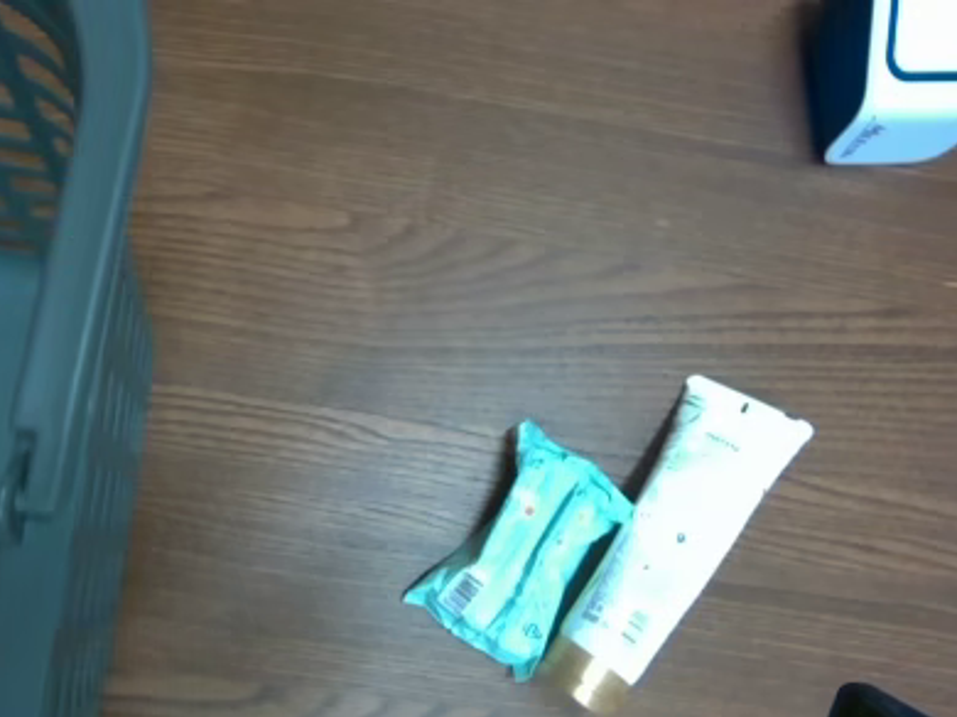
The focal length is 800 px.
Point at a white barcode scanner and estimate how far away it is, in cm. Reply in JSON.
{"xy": [904, 52], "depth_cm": 46.7}
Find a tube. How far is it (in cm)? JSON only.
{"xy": [734, 443], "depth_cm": 46.1}
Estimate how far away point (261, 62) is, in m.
0.499
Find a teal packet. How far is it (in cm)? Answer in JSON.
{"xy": [494, 588], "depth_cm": 44.2}
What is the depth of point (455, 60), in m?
0.512
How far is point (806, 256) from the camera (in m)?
0.519
